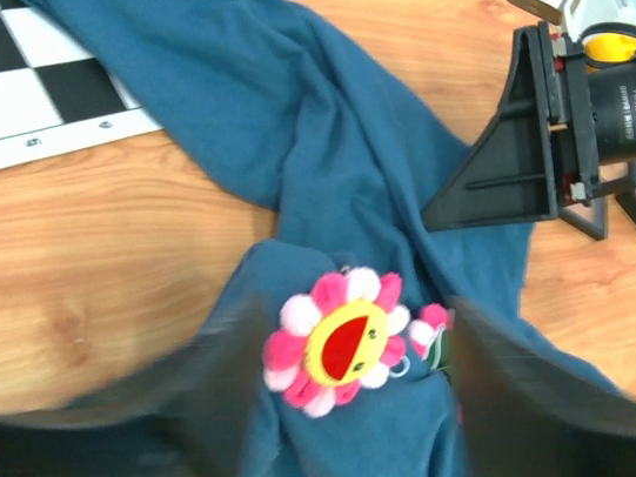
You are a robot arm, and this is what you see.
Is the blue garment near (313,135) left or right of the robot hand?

Left

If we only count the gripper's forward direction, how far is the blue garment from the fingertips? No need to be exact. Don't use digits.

One hundred sixty-four millimetres

